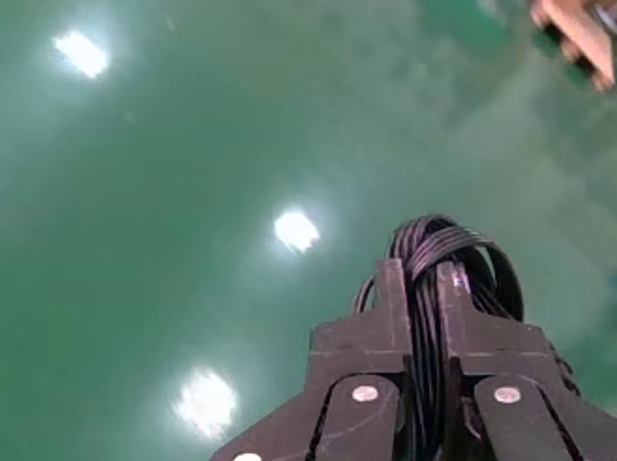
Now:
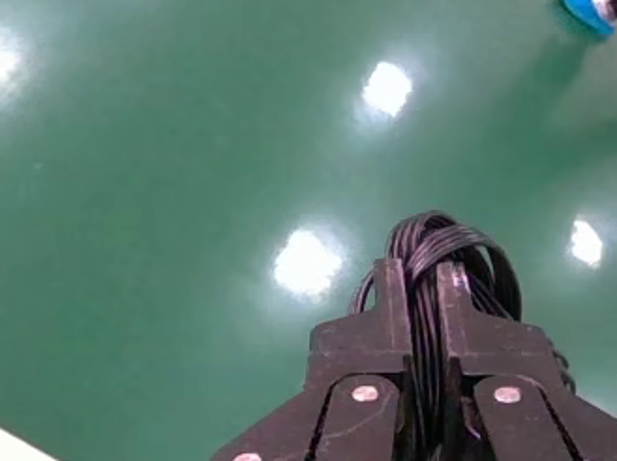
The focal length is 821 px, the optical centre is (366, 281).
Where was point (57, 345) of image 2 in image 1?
out of view
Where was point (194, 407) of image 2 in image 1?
out of view
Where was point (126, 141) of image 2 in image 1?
[6, 287]
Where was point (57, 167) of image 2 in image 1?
out of view
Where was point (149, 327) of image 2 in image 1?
out of view
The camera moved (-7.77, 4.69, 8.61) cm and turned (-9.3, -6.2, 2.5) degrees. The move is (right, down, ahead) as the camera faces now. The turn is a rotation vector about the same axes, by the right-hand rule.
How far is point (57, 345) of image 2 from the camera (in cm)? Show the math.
Same point in image 1: out of view, so can't triangulate
Depth ≈ 138.7 cm
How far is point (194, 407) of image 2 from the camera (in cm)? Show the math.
Same point in image 1: out of view, so can't triangulate
Depth ≈ 148.8 cm
